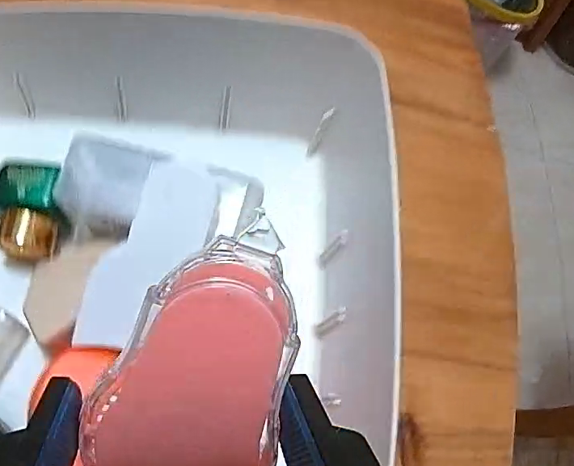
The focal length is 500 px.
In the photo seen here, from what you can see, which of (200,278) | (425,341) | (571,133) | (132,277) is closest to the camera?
(200,278)

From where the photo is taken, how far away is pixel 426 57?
13.60 inches

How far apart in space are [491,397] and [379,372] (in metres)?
0.126

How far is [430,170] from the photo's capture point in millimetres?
304

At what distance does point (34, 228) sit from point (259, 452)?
16.8cm

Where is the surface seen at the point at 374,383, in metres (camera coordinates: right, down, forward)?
(0.033, 0.053, 0.174)

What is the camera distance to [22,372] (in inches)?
8.30

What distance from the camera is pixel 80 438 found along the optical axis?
3.83 inches

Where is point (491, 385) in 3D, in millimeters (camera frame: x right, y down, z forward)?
(120, 83, 258)

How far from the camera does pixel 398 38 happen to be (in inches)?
13.70

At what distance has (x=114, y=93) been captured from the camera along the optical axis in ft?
0.829

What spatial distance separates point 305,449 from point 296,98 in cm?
20.2

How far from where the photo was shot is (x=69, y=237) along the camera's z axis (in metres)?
0.235

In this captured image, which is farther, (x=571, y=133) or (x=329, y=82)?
(x=571, y=133)

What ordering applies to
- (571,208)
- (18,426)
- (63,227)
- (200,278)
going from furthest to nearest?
(571,208), (63,227), (18,426), (200,278)

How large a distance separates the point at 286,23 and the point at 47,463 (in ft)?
0.656

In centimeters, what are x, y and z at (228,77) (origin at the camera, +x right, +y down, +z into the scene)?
(-2.8, -7.9, 24.5)

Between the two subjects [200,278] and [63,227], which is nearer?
[200,278]

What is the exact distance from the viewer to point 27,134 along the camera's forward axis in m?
0.261

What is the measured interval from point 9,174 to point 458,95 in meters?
0.294

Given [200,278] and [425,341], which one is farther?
[425,341]

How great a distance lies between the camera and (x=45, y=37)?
0.213 meters

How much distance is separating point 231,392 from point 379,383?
90 millimetres
